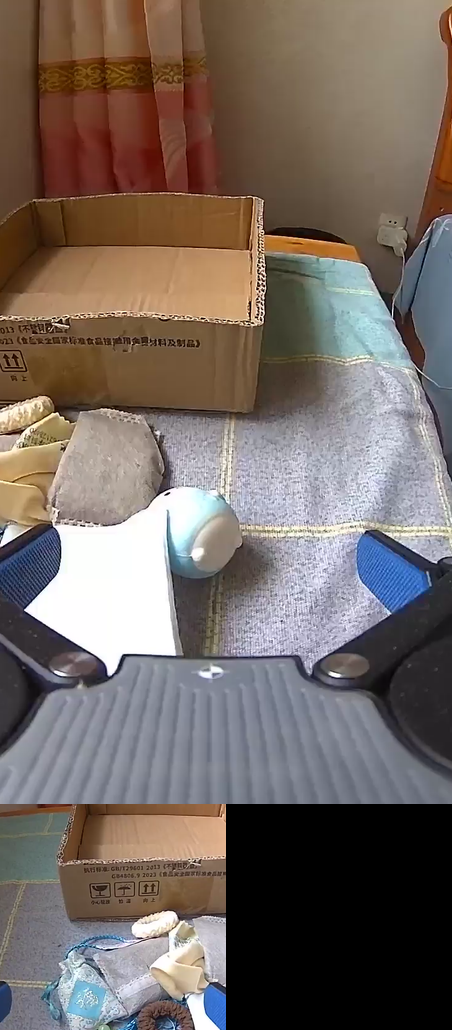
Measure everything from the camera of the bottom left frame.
Depth reading at the brown scrunchie seen at x=165, y=1025?
A) 95 cm B) 24 cm C) 47 cm
B

Report the depth value at the cream cloth seen at x=181, y=965.
A) 12 cm B) 22 cm
B

Depth of the cream scrunchie seen at x=155, y=924 from the viewer?
A) 57 cm B) 113 cm C) 225 cm D) 28 cm
D

